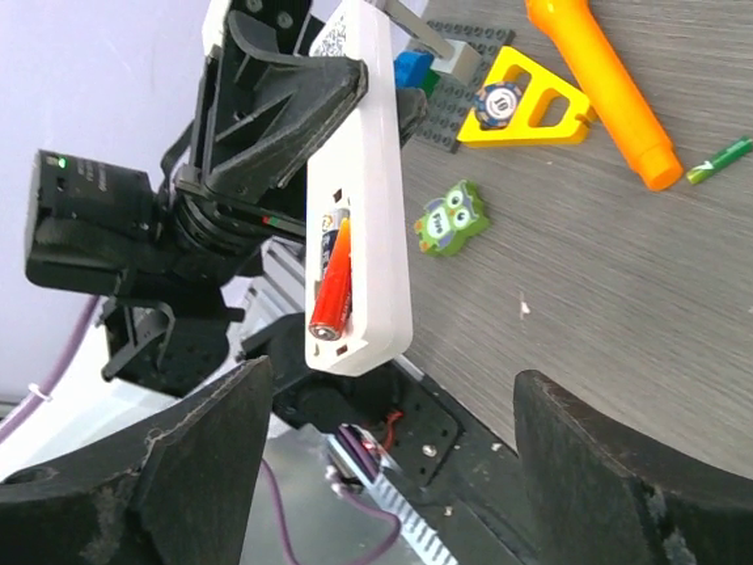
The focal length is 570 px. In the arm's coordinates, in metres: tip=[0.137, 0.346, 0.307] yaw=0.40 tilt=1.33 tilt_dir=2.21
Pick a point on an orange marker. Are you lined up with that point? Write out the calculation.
Orange marker: at (572, 33)
Spot straight below the gripper: (728, 461)
Offset right in the image ≈ -0.039 m
Offset up in the image ≈ 0.329 m
Image right, in the arm's axes = (cos(yaw), sin(yaw)) = (cos(0.40), sin(0.40)) = (0.921, 0.389)
Image up, in the arm's axes = (-sin(yaw), cos(yaw)) = (-0.389, 0.921)
Move = offset right × image right + offset up × image up = -0.039 × (0.921, 0.389) + 0.329 × (-0.389, 0.921) = (-0.164, 0.288) m
New position = tip + move = (0.137, 0.346) + (-0.164, 0.288) = (-0.027, 0.634) m
Length of the move = √((-0.164)² + 0.288²) = 0.331 m
Lined up (within 0.02 m)? 0.331 ≥ 0.02, so no
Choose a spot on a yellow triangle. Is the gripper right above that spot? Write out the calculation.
Yellow triangle: at (523, 131)
Spot straight below the gripper: (728, 461)
Offset right in the image ≈ -0.105 m
Offset up in the image ≈ 0.283 m
Image right, in the arm's axes = (cos(yaw), sin(yaw)) = (cos(0.40), sin(0.40)) = (0.921, 0.389)
Image up, in the arm's axes = (-sin(yaw), cos(yaw)) = (-0.389, 0.921)
Move = offset right × image right + offset up × image up = -0.105 × (0.921, 0.389) + 0.283 × (-0.389, 0.921) = (-0.207, 0.220) m
New position = tip + move = (0.137, 0.346) + (-0.207, 0.220) = (-0.070, 0.566) m
Length of the move = √((-0.207)² + 0.220²) = 0.302 m
Lined up (within 0.02 m)? 0.302 ≥ 0.02, so no
